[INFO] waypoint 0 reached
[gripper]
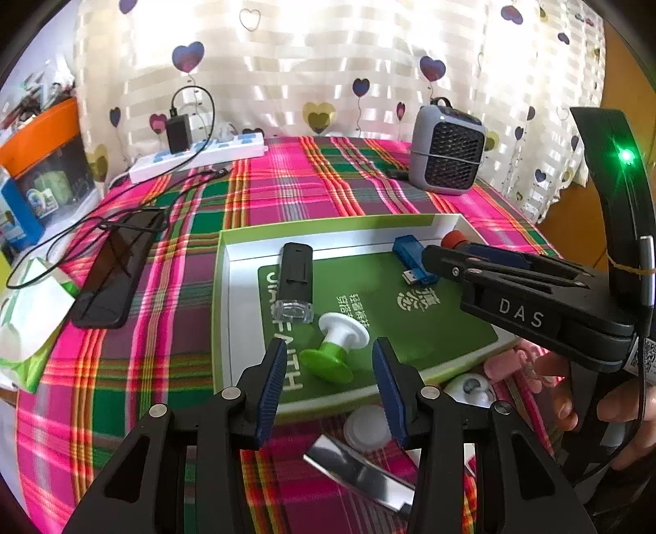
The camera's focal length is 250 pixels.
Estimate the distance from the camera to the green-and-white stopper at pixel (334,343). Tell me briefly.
Close to 14.2 centimetres.
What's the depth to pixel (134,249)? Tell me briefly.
20.4 centimetres.
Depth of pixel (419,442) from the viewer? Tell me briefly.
6.3 centimetres.
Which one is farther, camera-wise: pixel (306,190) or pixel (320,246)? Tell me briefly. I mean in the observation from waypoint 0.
It's pixel (306,190).
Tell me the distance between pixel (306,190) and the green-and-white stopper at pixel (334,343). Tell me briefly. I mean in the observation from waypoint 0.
Approximately 21.9 centimetres.
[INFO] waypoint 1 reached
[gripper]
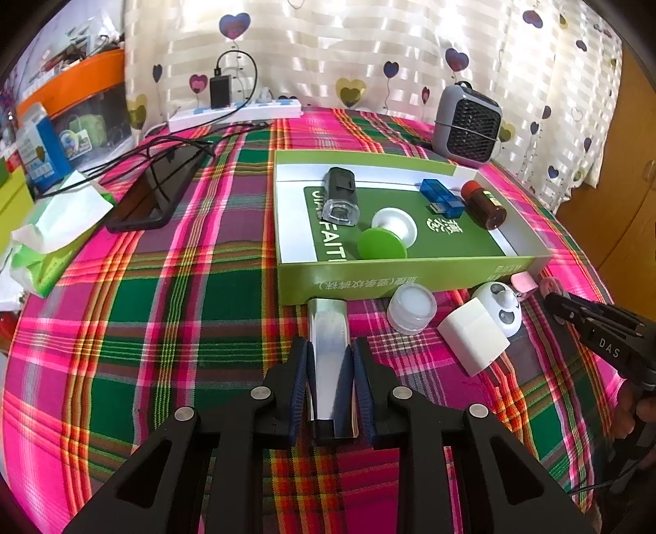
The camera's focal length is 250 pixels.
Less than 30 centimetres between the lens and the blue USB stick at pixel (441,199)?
Yes.
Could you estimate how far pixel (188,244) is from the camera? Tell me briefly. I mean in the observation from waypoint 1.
16.8 centimetres, roughly.
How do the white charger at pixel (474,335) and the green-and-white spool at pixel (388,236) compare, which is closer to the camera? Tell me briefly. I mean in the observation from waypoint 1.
The white charger sits closer.
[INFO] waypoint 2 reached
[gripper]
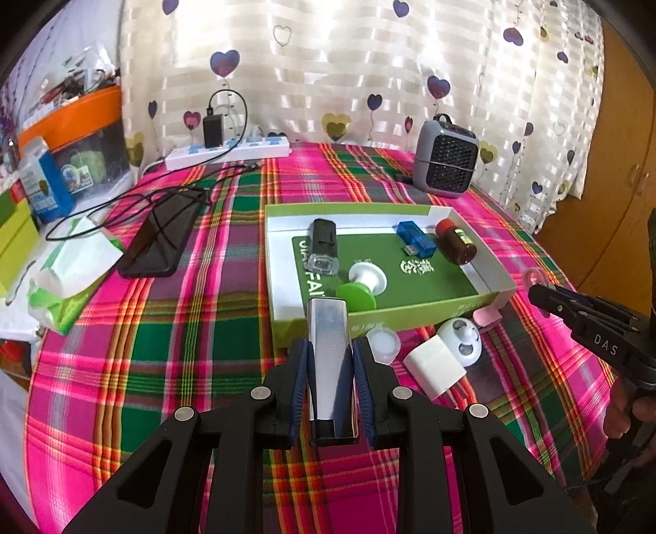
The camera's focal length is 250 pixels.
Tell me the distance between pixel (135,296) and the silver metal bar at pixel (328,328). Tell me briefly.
Straight line: 19.6 centimetres.
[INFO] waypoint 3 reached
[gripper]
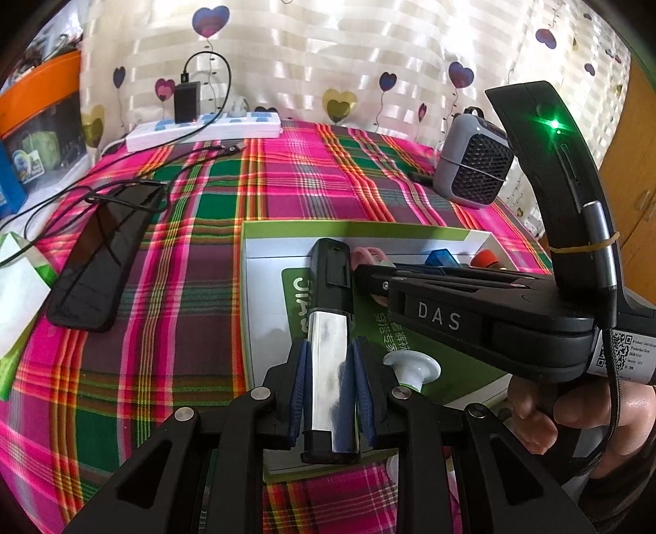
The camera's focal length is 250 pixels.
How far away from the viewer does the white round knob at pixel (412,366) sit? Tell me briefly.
It's roughly 12.0 centimetres from the lens.
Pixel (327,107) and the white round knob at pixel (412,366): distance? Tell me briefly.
Looks like 47.5 centimetres.
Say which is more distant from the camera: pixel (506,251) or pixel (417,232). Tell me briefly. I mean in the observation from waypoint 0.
Pixel (417,232), it's more distant.
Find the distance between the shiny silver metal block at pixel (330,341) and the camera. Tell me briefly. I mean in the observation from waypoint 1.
Depth: 11.7 centimetres.
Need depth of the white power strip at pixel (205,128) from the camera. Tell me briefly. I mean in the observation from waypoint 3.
Approximately 29.0 centimetres.
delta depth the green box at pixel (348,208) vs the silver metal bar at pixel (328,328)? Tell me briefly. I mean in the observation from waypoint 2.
Just about 14.7 centimetres.
